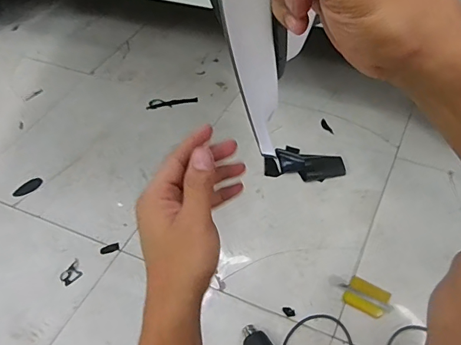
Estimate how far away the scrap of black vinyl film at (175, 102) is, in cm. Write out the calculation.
Opposite edges: (147, 105), (198, 99)
Actual span ≈ 18.3 cm
Span in the image = √((198 − 147)² + (105 − 99)²) = 51 px
Focal length ≈ 410 px
Distance from the camera = focal length × actual span / span in the image = 410 × 18.3 / 51 = 147.1 cm
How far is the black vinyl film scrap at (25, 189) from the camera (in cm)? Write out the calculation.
Opposite edges: (13, 197), (42, 179)
Actual span ≈ 10.5 cm
Span in the image = √((42 − 13)² + (197 − 179)²) = 34 px
Distance from the camera = focal length × actual span / span in the image = 410 × 10.5 / 34 = 126.6 cm
